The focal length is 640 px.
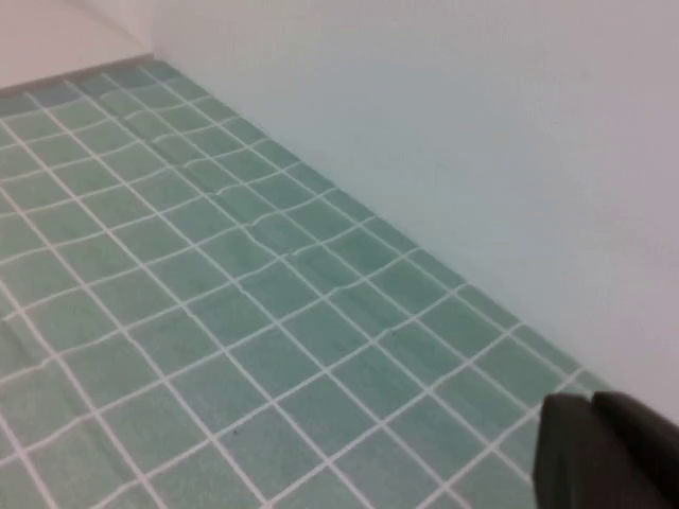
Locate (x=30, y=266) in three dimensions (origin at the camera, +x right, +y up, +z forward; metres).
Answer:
(-0.193, -0.003, 0.414)

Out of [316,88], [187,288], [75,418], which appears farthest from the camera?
[316,88]

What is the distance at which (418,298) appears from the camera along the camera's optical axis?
436 millimetres

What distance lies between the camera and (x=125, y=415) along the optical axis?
33.9 cm

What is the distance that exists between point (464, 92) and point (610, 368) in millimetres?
196

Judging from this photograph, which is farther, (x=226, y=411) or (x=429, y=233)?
(x=429, y=233)

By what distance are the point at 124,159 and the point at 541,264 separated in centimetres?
32.9

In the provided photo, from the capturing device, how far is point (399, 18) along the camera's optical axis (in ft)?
1.40

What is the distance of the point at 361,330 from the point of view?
40.8 cm

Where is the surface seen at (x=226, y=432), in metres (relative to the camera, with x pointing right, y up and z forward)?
(-0.055, -0.090, 0.339)

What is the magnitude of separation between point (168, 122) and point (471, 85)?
282 millimetres

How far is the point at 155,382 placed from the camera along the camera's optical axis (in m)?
0.36

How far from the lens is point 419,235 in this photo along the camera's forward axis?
1.594 ft

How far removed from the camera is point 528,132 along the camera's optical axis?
389mm

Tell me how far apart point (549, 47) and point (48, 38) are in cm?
51.0

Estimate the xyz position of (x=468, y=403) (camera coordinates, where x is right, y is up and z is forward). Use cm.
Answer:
(8.0, -8.2, 37.2)

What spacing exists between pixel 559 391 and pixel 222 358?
203mm

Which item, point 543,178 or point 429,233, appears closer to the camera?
point 543,178

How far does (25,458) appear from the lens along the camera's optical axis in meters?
0.32

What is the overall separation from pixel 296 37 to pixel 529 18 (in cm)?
20.7

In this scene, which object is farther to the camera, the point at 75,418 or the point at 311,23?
the point at 311,23

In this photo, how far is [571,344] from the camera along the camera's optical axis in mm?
407

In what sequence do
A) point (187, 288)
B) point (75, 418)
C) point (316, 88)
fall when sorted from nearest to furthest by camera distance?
point (75, 418) → point (187, 288) → point (316, 88)
